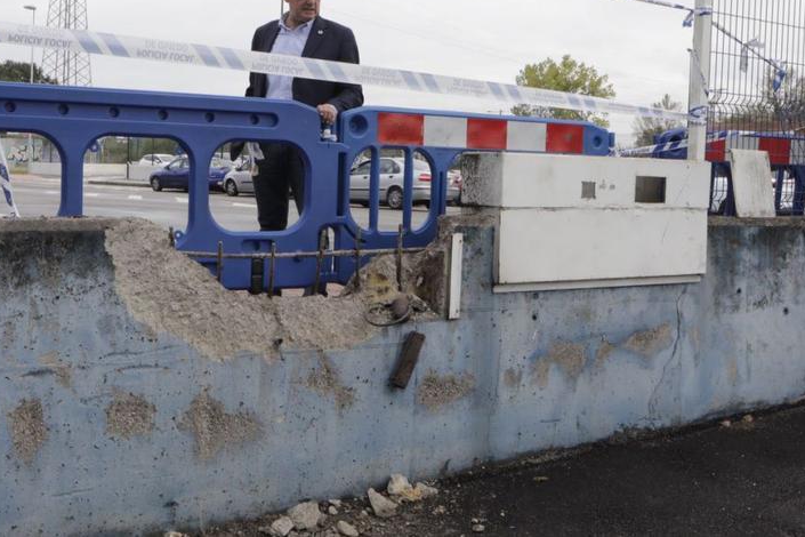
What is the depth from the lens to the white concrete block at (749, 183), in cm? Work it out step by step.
Opposite edges: (750, 149), (755, 218)
Actual size across the line of sight ≈ 38.5 cm
Apparent size = √((755 − 750)² + (218 − 149)²) = 69 px
Focal length ≈ 970 px
Depth = focal length × actual size / apparent size = 970 × 38.5 / 69 = 541.2 cm
